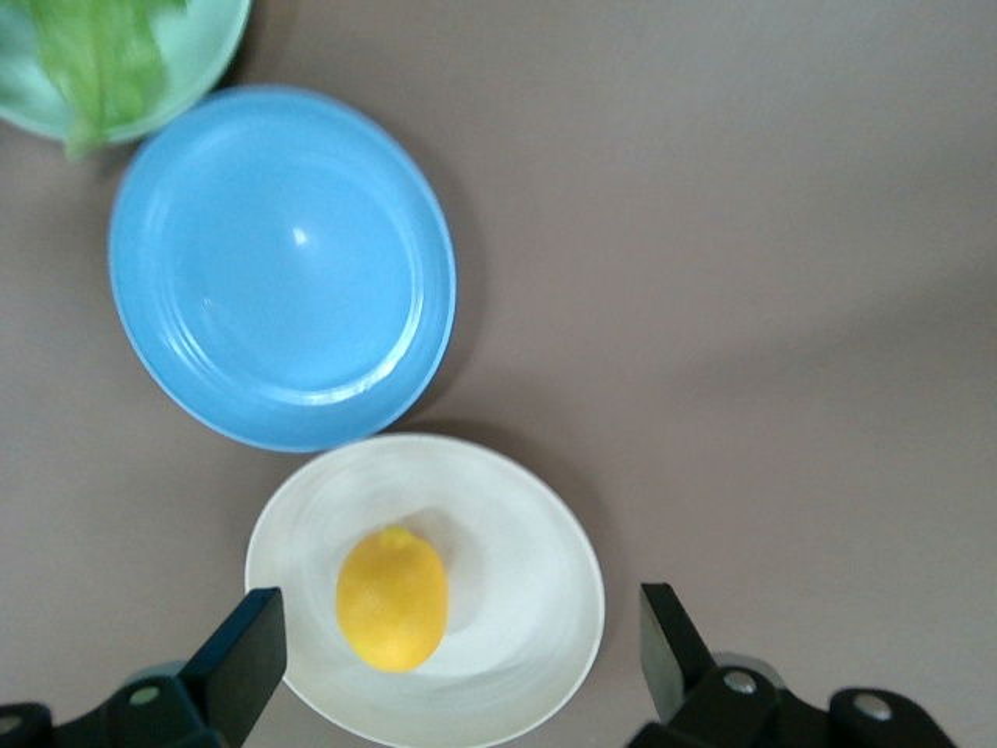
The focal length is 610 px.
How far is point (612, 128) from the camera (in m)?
0.317
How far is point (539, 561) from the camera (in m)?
0.364
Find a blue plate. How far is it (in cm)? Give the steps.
Location: (285, 276)
Endpoints: (181, 116), (386, 424)
Size in the image = √((386 - 181)² + (424 - 116)²) = 370 px
True size ≈ 19.4 cm
Distance = focal length × true size / size in the image = 610 × 19.4 / 370 = 32.0 cm
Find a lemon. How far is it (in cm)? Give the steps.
Location: (393, 575)
Endpoints: (392, 525), (392, 670)
Size in the image = 670 - 525 = 145 px
True size ≈ 7.7 cm
Distance = focal length × true size / size in the image = 610 × 7.7 / 145 = 32.4 cm
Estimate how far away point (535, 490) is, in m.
0.341
